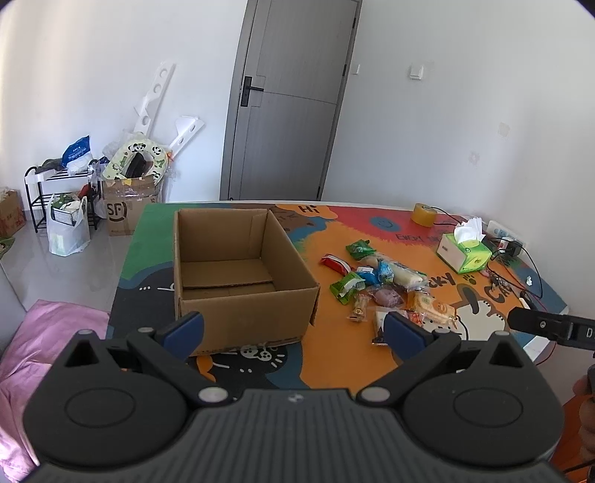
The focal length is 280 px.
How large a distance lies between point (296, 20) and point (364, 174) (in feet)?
4.166

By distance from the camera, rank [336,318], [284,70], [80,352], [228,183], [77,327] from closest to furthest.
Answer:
[80,352], [336,318], [77,327], [284,70], [228,183]

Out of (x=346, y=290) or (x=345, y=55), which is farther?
(x=345, y=55)

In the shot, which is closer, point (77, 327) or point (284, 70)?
point (77, 327)

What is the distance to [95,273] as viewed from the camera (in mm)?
1314

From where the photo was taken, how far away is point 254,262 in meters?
0.473

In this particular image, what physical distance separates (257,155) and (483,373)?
212.9 centimetres

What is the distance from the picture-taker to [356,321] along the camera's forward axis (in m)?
0.405

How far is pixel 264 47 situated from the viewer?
1566 mm

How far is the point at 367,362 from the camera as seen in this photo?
13.38 inches

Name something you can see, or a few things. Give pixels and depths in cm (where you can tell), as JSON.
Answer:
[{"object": "shoe rack", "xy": [41, 201]}, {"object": "colourful table mat", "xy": [335, 357], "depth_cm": 34.2}, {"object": "pink cushion", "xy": [45, 346]}, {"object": "grey door", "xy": [286, 100], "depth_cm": 184.9}, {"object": "empty open cardboard box", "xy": [238, 275], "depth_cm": 43.7}]

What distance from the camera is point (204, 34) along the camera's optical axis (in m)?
1.382

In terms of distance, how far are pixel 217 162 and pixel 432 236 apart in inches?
65.44

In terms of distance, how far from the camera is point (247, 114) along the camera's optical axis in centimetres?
181.8

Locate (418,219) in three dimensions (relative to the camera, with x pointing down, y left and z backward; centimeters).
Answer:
(-9.3, -38.7, -80.8)

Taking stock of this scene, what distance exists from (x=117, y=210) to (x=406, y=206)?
177.6 centimetres

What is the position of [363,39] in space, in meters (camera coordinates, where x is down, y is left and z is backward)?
(-1.551, -0.505, -1.577)

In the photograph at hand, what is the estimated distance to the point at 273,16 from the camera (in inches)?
56.74
